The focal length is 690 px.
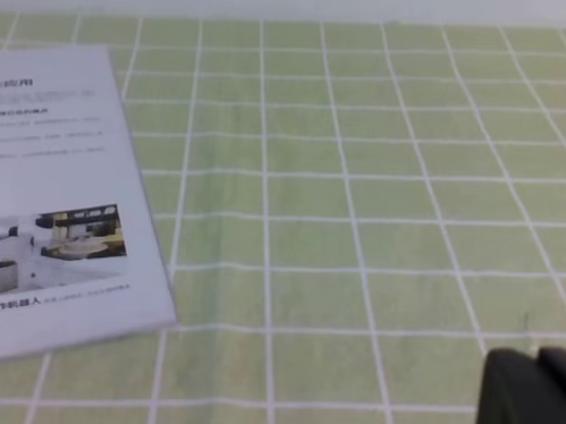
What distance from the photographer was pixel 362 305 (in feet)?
1.073

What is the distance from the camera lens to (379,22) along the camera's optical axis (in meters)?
0.563

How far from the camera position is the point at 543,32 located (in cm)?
56.9

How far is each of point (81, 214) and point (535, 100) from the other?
1.045 feet

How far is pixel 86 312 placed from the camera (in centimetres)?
30.5

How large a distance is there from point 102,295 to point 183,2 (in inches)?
12.02

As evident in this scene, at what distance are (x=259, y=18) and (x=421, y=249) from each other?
0.902 ft

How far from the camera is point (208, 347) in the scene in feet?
0.981

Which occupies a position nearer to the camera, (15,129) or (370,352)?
(370,352)

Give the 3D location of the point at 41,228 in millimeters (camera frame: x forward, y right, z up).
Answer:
(343, -122, -8)

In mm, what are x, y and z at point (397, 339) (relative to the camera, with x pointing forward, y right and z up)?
(313, 51, -57)

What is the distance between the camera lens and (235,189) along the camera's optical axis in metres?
0.385

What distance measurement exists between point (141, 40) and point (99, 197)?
187 mm

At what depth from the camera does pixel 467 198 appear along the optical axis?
0.397m

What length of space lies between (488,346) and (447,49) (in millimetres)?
289

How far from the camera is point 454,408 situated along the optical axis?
0.288m

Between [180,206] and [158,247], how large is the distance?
3.5cm

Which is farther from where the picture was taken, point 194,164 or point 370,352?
point 194,164

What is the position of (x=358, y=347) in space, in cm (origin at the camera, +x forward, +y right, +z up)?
(30.7, 3.4, -6.0)

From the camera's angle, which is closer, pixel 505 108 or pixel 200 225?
pixel 200 225

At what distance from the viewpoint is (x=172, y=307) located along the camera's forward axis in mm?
314
